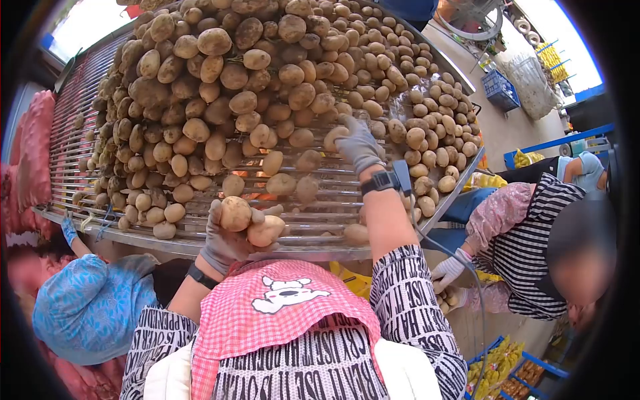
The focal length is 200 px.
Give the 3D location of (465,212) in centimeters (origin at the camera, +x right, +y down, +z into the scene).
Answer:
(69.6, 6.4, 72.8)

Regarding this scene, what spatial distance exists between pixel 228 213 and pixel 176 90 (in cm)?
29.4

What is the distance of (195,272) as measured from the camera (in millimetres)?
320

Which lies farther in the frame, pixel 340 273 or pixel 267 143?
pixel 340 273

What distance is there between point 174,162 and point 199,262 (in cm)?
23.8

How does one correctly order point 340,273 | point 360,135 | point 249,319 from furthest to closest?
point 340,273 > point 360,135 > point 249,319

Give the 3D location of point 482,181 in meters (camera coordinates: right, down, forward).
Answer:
(1.194, -0.116, 1.047)

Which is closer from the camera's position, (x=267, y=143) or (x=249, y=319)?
(x=249, y=319)

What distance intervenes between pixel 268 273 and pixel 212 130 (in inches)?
13.52

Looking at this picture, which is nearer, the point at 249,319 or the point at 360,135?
the point at 249,319

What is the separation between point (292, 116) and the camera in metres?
0.482

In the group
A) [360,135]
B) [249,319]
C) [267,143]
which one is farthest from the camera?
[267,143]

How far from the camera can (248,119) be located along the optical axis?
1.322 ft

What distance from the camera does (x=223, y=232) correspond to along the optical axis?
0.339 meters

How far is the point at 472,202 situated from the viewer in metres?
0.697

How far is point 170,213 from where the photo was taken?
43.5cm

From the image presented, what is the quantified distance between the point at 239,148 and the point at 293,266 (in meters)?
0.305

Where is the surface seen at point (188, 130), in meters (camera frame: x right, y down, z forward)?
(-0.267, -0.147, 0.368)

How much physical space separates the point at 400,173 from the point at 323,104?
0.245 m

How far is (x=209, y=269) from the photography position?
33.6cm

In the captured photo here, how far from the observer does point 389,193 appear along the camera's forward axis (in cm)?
33.5

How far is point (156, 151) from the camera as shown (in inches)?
14.70

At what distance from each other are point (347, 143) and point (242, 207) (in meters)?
0.237
